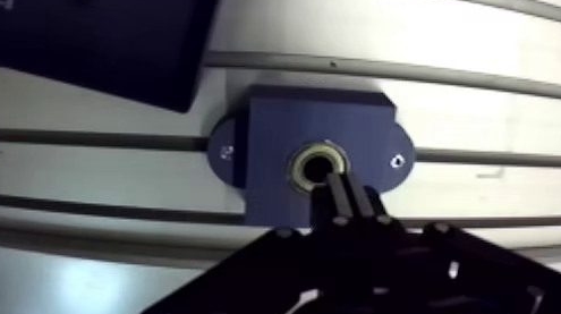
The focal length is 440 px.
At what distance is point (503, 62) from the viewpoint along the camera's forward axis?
0.232m

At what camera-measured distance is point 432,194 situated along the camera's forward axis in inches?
10.57

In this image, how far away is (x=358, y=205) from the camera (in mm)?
150

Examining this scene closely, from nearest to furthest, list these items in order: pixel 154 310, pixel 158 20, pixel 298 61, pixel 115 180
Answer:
pixel 154 310, pixel 158 20, pixel 298 61, pixel 115 180

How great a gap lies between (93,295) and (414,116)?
245 millimetres

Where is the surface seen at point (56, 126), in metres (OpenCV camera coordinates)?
(-0.135, -0.018, 0.237)

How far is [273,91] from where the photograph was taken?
222mm

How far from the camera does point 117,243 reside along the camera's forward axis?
0.901 feet

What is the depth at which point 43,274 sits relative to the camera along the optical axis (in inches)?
10.61

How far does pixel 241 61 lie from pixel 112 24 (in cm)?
7.3

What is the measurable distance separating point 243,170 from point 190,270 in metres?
0.080

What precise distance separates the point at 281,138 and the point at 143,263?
12.9cm

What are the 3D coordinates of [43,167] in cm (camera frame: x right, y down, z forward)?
(-15.1, 0.7, 24.9)

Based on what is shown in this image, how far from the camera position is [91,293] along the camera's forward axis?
0.909 ft

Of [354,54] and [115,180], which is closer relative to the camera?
[354,54]

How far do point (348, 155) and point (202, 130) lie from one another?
0.083 m

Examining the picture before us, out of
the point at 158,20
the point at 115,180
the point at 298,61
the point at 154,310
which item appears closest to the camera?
the point at 154,310

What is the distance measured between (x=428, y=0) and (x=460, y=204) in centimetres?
13.6

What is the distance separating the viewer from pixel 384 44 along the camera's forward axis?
0.226m

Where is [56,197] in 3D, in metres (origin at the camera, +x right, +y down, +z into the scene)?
(-0.147, 0.027, 0.258)

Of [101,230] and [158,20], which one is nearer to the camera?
[158,20]

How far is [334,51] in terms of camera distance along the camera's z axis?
0.226 m

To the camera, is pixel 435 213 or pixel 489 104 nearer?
pixel 489 104
